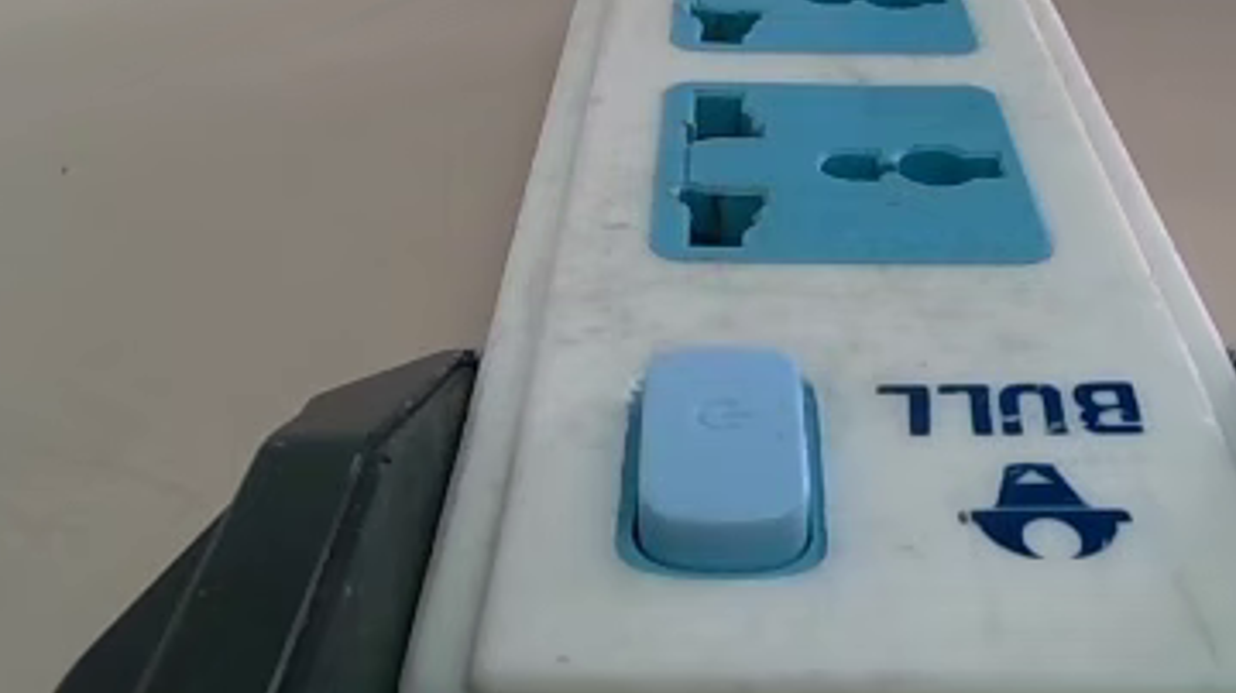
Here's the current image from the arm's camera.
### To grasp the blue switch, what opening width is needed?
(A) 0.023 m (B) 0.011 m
(B)

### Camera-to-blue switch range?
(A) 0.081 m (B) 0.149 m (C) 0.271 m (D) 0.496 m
(A)

